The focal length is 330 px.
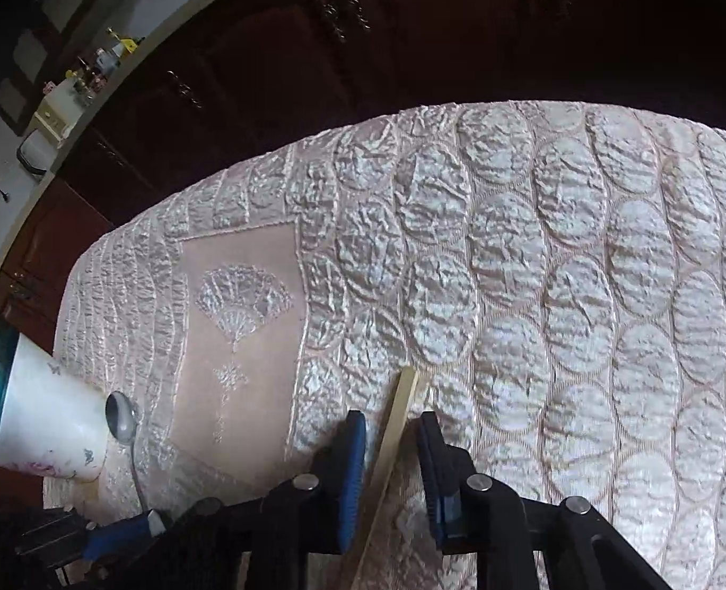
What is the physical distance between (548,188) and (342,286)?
9.7cm

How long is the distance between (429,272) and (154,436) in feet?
0.659

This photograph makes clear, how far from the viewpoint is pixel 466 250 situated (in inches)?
4.83

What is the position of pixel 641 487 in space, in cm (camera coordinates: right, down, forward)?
(10.0, 6.6, 6.8)

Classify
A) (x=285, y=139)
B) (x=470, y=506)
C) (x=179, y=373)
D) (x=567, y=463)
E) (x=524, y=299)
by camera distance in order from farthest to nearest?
(x=285, y=139)
(x=179, y=373)
(x=524, y=299)
(x=567, y=463)
(x=470, y=506)

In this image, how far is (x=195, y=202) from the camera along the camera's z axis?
7.43 inches

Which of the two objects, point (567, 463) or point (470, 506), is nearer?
point (470, 506)

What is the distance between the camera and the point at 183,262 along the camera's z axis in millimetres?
196

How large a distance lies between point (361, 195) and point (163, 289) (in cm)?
16.6

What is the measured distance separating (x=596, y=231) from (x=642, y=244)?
0.021m

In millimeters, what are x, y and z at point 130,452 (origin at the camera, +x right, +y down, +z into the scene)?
(-179, 109, 178)

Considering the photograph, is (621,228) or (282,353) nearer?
(621,228)

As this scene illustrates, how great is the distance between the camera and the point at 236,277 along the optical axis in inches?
6.91

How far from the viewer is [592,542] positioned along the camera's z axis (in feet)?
0.140

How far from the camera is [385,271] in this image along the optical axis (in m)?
0.136

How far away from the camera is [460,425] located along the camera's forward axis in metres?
0.110

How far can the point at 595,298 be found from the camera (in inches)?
3.90

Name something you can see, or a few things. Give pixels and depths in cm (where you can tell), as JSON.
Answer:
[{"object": "pale quilted cloth", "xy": [568, 290], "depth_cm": 10.4}, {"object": "cup", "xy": [49, 428]}, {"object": "metal spoon", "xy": [123, 417], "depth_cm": 18.3}, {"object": "wooden chopstick", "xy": [391, 441], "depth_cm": 11.8}]
